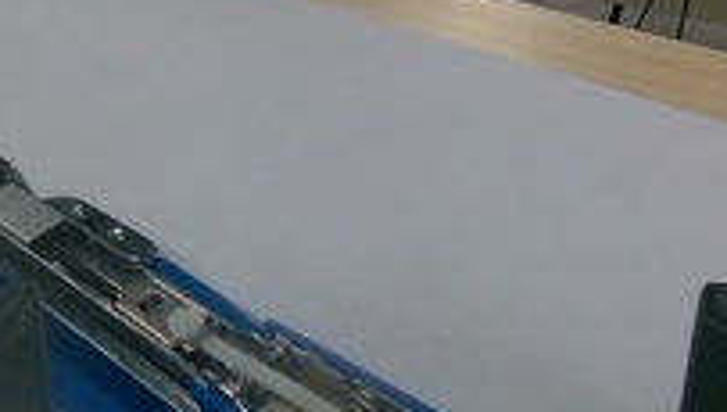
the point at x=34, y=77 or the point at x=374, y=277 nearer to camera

the point at x=374, y=277

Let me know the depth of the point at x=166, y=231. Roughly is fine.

approximately 0.24m

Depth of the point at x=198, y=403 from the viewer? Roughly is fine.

approximately 0.15m

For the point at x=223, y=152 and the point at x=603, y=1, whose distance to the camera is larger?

the point at x=603, y=1

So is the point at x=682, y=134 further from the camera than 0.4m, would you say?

no

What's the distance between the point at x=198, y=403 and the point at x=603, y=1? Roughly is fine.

approximately 1.36m

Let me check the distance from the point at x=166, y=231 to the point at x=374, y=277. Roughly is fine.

approximately 0.07m

